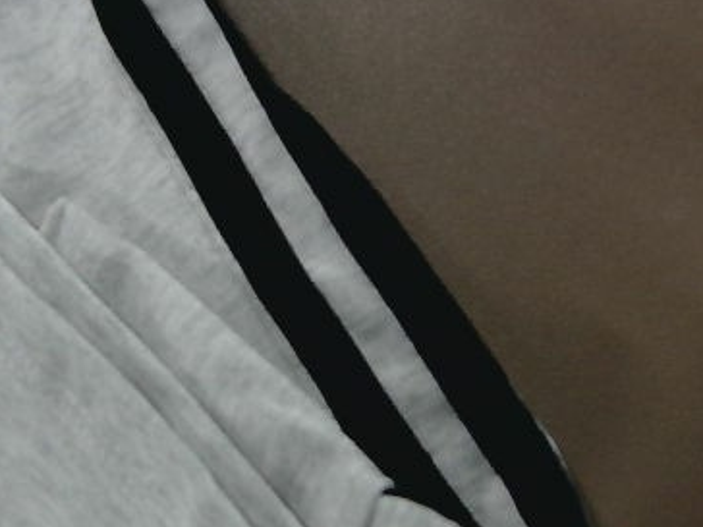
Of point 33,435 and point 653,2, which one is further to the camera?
point 33,435

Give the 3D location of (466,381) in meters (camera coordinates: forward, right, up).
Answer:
(0.168, 0.021, -0.022)

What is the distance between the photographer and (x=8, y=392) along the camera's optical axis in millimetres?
191

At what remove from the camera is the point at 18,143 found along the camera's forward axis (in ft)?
0.642

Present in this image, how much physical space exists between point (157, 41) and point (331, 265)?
0.204 feet

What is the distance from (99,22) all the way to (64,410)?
85mm

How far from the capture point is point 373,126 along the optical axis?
17.6 cm

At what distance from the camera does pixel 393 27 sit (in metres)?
0.176

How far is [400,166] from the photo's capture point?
0.174m

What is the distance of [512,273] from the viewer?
0.550 ft

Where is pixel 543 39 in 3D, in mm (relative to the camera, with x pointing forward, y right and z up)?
(170, 36, 42)

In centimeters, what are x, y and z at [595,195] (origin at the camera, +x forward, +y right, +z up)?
(16.5, 4.4, 1.2)

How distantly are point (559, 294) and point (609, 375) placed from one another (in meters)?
0.017

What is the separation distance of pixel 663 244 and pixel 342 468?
72 millimetres

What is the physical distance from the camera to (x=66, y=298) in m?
0.189

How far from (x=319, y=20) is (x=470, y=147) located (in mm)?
41

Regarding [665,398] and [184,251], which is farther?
[184,251]

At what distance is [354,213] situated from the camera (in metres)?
0.175

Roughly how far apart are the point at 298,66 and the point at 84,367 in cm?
7.8

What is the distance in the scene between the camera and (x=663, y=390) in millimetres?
160
